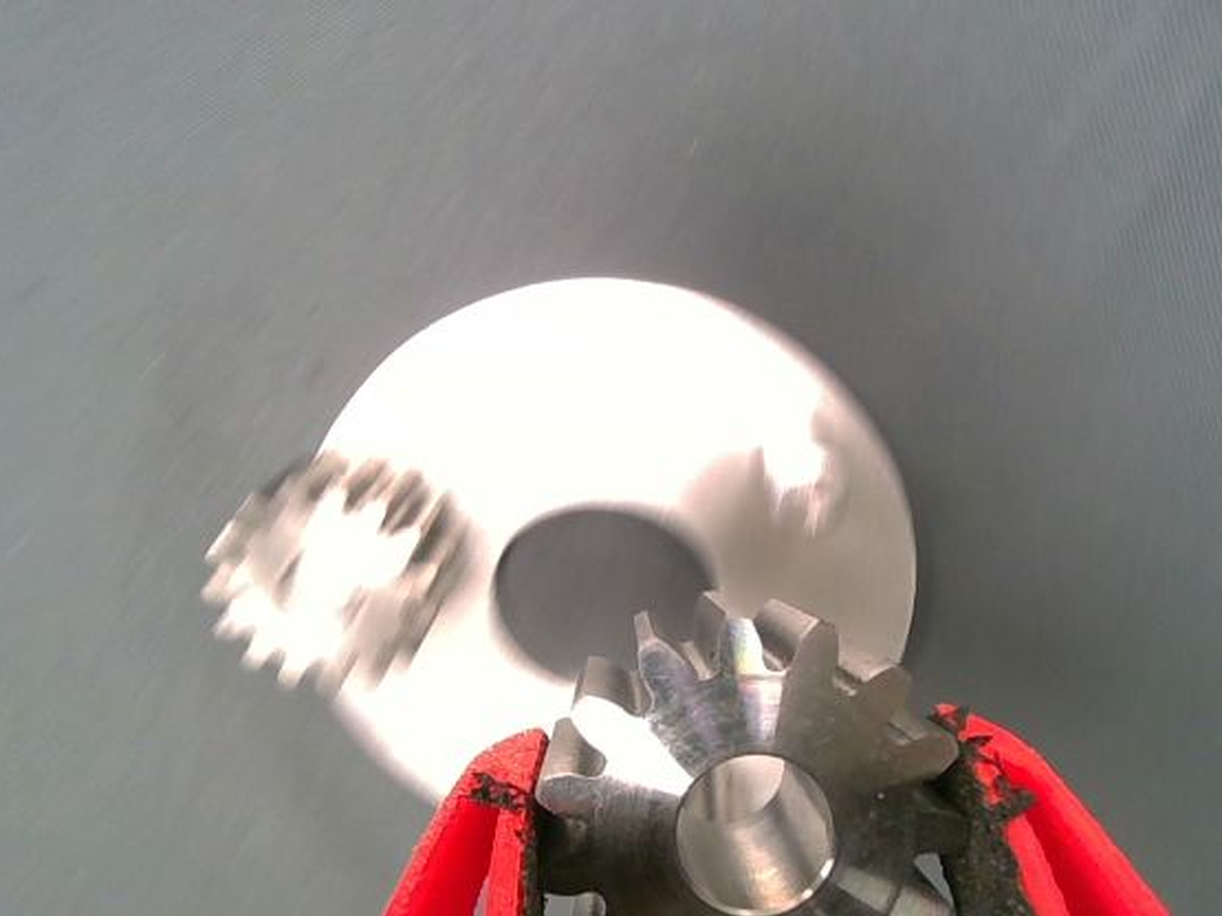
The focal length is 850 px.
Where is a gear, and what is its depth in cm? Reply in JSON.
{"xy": [705, 886], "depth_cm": 8.0}
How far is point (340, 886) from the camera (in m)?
0.213
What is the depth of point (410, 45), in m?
0.148
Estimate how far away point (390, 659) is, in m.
0.159
